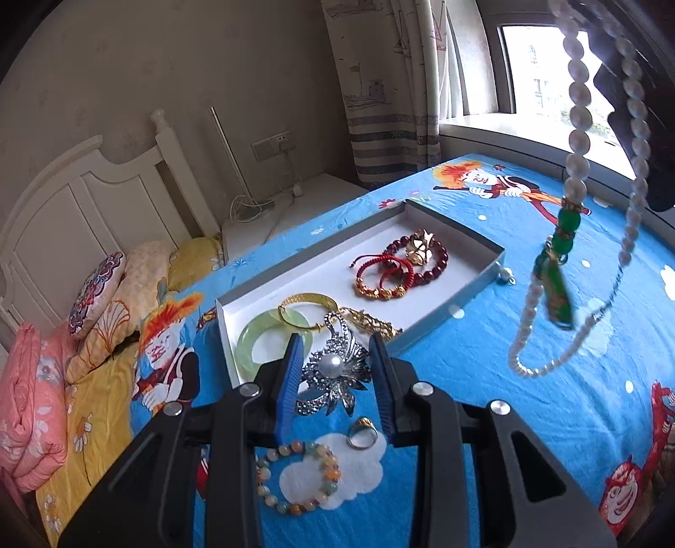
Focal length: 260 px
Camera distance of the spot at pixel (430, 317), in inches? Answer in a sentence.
The spot at pixel (430, 317) has a depth from the camera of 8.0 inches.
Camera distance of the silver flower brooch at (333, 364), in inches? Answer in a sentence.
The silver flower brooch at (333, 364) has a depth from the camera of 4.3 inches.
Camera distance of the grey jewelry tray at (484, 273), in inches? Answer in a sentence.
The grey jewelry tray at (484, 273) has a depth from the camera of 8.6 inches.
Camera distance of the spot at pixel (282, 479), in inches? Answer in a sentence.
The spot at pixel (282, 479) has a depth from the camera of 6.0 inches.
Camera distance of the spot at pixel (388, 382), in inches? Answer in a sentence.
The spot at pixel (388, 382) has a depth from the camera of 3.3 inches.
